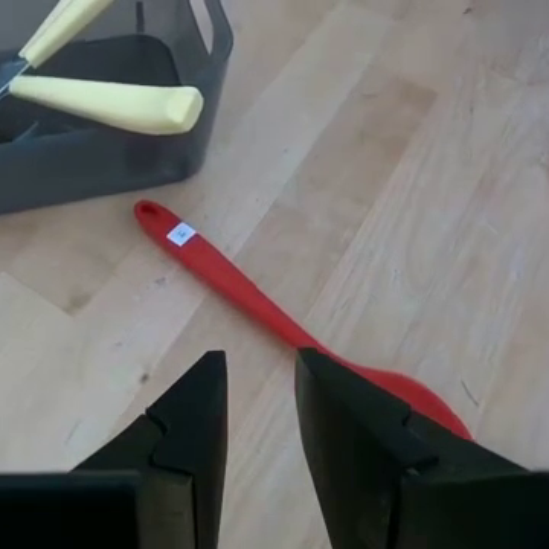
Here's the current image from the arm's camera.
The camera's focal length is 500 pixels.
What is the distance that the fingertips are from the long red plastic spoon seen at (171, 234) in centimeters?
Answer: Roughly 15.0 centimeters
